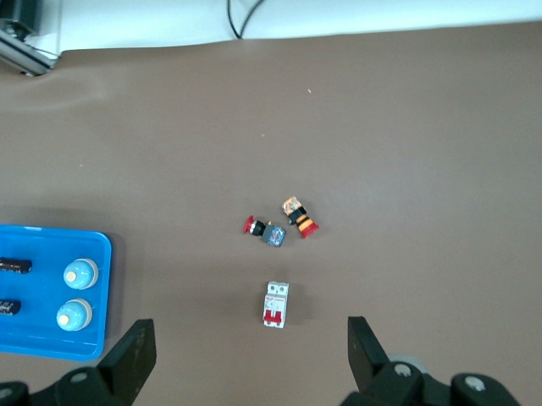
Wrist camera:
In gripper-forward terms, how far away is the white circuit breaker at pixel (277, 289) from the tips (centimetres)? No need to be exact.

42

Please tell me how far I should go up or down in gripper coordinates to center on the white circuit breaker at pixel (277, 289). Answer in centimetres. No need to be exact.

down by 15

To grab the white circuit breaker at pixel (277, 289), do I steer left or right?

right

